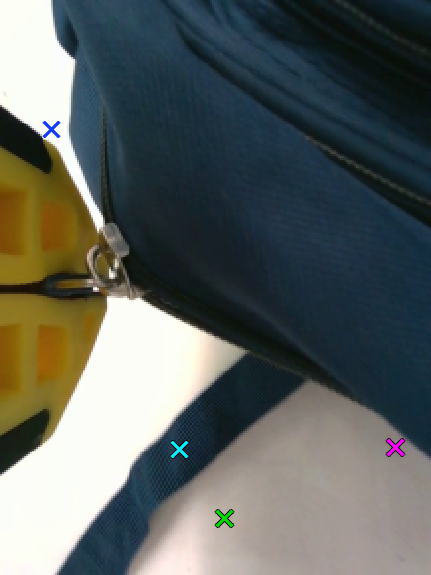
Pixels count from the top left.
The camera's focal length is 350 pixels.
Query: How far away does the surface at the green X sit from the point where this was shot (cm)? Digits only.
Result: 14.3
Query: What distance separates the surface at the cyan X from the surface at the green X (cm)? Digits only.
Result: 3.3
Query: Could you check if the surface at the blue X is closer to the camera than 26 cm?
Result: yes
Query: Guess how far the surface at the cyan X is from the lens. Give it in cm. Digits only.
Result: 14.8
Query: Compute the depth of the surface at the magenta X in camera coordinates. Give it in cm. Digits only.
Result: 14.1
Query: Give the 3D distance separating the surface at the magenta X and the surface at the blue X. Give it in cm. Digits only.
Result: 23.8
